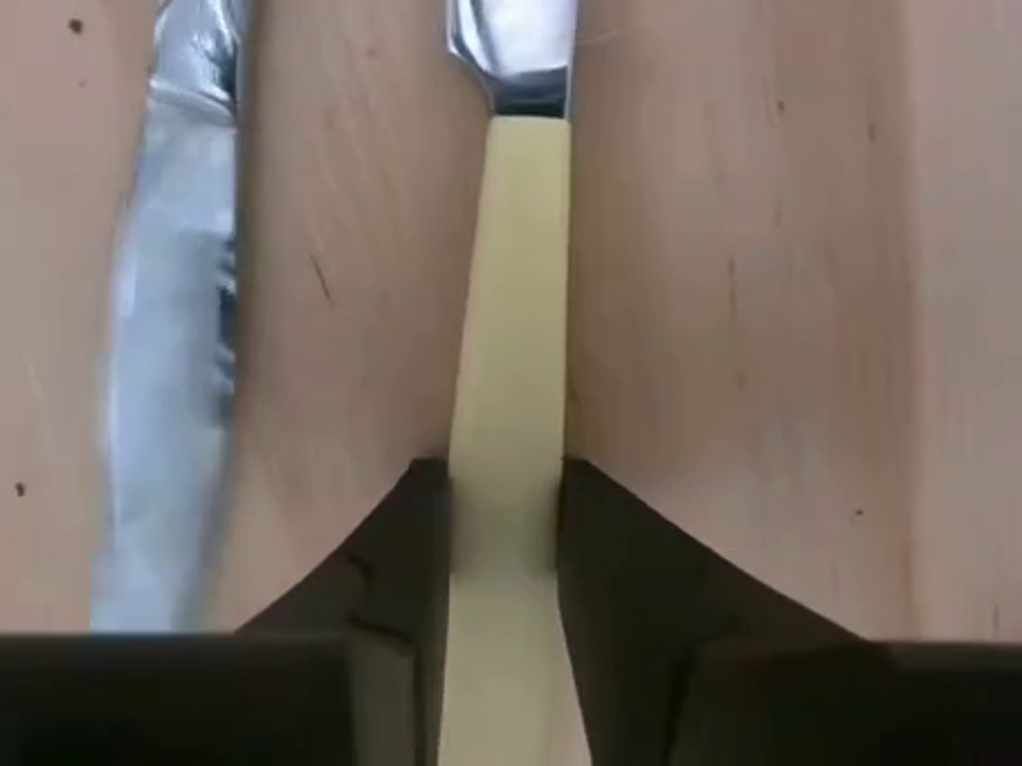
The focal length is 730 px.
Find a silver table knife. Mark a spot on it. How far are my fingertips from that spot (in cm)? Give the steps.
Where the fingertips would meet: at (513, 489), depth ≈ 10.9 cm
Silver table knife: at (171, 308), depth ≈ 8.9 cm
Ahead = object depth − fingertip depth = 8.9 − 10.9 = -2.0 cm
Right of the fingertips ≈ -4.4 cm
Down from the fingertips ≈ -2.5 cm
Total distance = √(ahead² + right² + down²) = √((-2.0)² + (-4.4)² + (-2.5)²) = 5.4 cm
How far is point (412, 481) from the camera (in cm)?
9.4
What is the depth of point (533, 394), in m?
0.08
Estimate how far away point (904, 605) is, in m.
0.09
